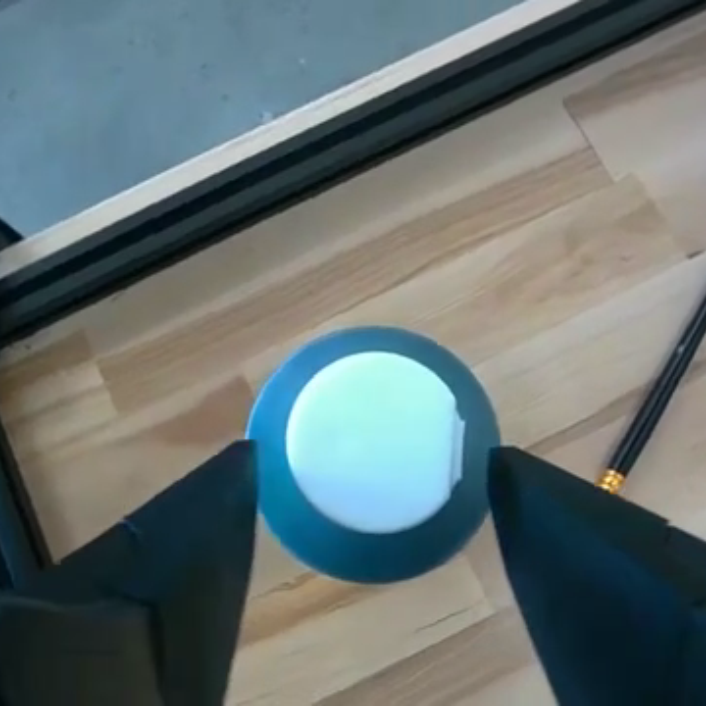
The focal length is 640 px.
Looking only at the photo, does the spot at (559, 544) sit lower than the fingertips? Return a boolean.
true
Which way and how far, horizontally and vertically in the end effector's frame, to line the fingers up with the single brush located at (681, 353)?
right by 13.3 centimetres / down by 2.8 centimetres
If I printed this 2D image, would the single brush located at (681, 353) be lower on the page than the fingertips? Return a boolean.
false
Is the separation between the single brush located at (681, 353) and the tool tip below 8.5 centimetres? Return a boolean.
false
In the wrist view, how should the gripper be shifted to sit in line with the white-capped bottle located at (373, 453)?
left by 0.1 centimetres / up by 0.7 centimetres
